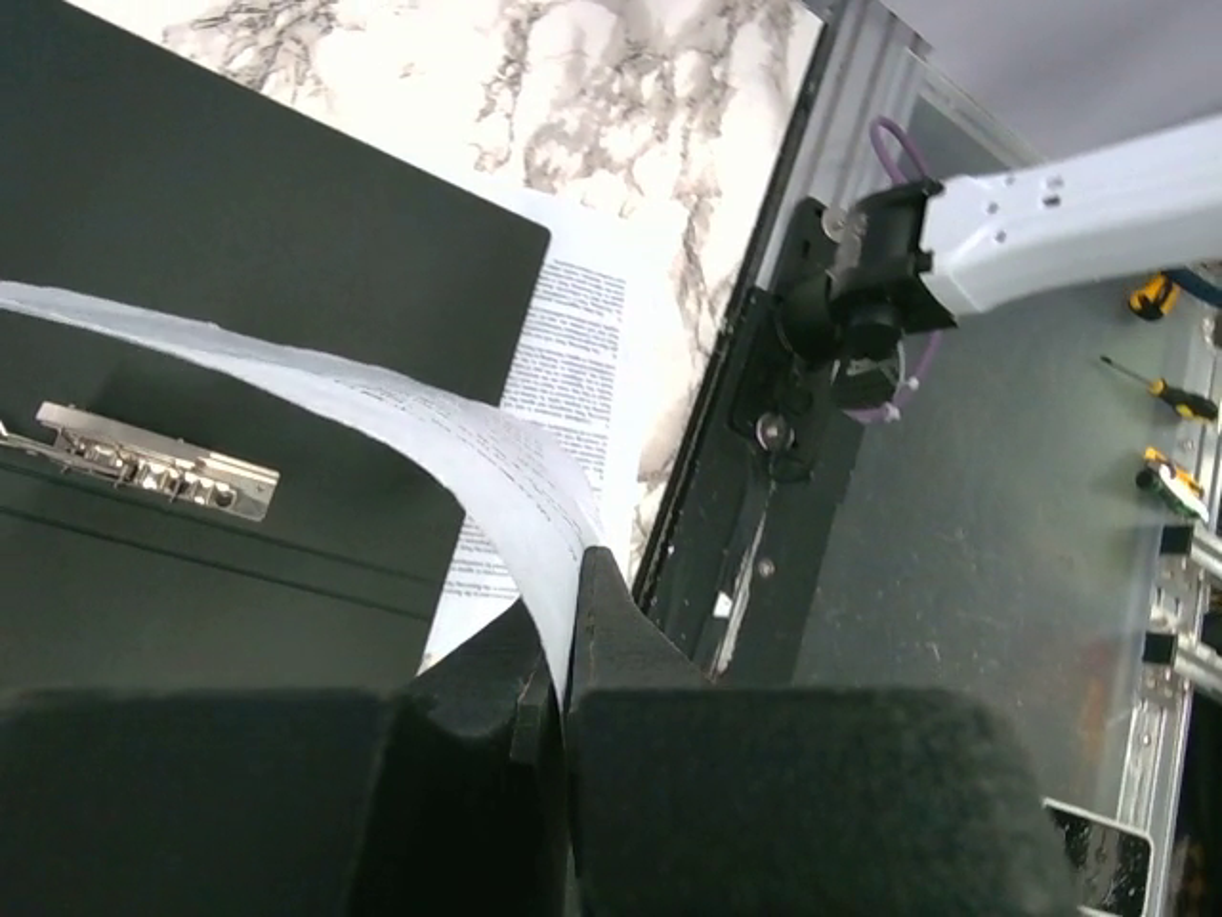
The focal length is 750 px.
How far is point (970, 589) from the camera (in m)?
0.61
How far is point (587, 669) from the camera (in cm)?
8.5
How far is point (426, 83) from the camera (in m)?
0.46
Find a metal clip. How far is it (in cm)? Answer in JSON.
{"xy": [128, 457], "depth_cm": 37.3}
